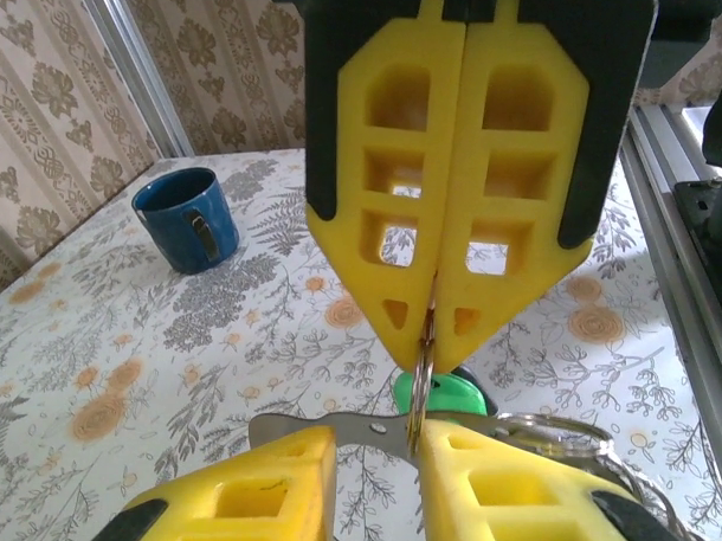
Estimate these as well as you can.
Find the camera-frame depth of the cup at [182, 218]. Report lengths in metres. Roughly 0.454 m from the viewpoint.
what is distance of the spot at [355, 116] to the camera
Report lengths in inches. Somewhere near 3.1 in.
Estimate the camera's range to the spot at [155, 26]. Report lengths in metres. Approximately 0.716 m.
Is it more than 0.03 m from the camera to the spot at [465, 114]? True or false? True
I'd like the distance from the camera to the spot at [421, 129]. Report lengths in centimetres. Approximately 8.8 cm.
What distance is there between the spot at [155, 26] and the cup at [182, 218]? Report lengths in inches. They're about 17.4 in apart.
